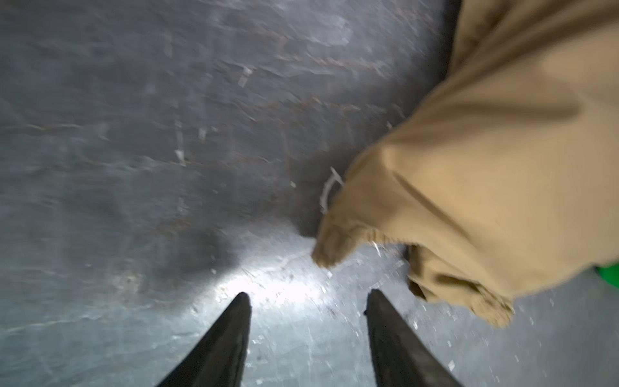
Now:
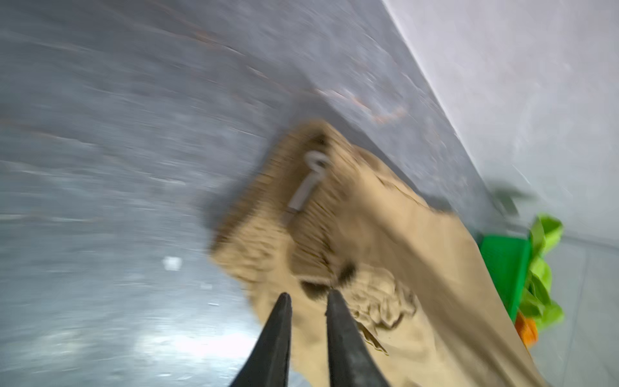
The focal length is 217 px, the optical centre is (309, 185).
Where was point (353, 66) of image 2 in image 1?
out of view
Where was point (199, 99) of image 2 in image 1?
out of view
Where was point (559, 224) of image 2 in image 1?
out of view
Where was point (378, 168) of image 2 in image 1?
out of view
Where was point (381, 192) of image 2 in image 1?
out of view
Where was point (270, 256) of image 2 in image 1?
out of view
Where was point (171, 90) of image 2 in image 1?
out of view
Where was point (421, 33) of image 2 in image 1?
out of view
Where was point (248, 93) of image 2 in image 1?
out of view
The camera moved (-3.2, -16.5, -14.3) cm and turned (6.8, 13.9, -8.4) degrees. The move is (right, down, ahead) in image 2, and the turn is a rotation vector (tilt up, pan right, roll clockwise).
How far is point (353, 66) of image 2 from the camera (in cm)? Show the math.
Match in image 1: out of view, so can't triangulate
Estimated depth: about 24.2 cm
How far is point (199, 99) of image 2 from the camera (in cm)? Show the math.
Match in image 1: out of view, so can't triangulate
Estimated depth: about 15.9 cm
